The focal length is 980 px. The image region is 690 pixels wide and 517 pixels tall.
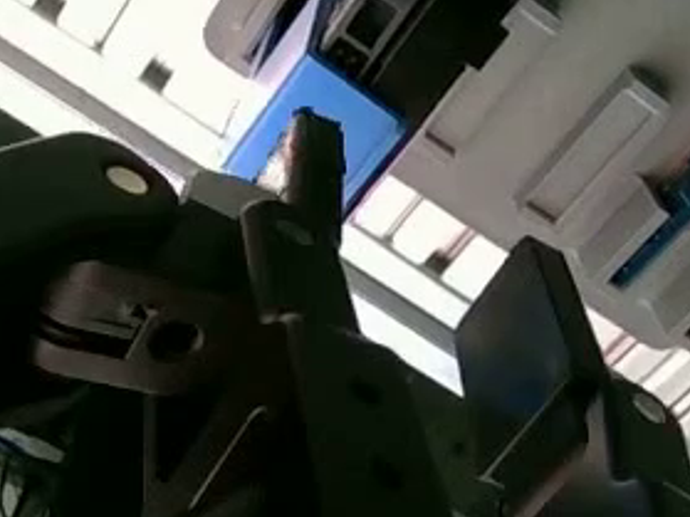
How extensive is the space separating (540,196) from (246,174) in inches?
6.92

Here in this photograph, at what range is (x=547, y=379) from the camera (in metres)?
0.12

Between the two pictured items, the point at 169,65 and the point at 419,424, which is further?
the point at 169,65

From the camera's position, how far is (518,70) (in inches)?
12.16

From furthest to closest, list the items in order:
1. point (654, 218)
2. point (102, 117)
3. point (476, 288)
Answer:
point (476, 288)
point (102, 117)
point (654, 218)

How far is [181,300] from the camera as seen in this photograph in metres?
0.10

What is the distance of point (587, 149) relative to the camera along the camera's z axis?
0.32 metres

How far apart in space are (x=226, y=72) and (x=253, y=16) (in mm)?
27

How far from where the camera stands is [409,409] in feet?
0.29

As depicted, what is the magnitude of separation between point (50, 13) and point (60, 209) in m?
0.24

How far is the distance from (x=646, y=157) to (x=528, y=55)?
57mm

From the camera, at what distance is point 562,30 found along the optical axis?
0.31 meters

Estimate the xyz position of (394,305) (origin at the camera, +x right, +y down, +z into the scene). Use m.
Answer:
(0.019, 0.018, 0.368)

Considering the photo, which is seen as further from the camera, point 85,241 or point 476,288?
point 476,288

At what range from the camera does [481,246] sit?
0.35m

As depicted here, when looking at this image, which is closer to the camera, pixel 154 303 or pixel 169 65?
pixel 154 303

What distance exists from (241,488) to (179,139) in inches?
10.47

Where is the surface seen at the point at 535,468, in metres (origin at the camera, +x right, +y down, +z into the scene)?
(0.024, 0.026, 0.121)

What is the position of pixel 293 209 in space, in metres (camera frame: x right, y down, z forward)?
(-0.006, -0.006, 0.121)

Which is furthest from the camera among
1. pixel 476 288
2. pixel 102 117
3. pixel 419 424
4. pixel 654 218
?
pixel 476 288

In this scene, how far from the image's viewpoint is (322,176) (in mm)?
133

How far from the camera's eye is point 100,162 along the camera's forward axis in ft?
0.35

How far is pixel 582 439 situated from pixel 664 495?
1.9cm
